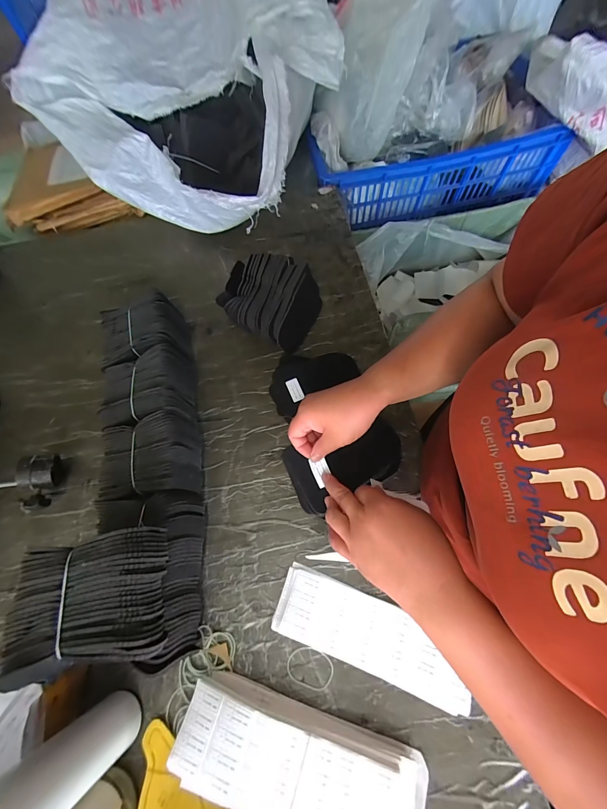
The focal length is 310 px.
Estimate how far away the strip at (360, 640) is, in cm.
42.9
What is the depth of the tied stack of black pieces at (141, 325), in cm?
57.5
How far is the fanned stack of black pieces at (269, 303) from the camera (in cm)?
59.5
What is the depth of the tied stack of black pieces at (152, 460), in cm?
49.8
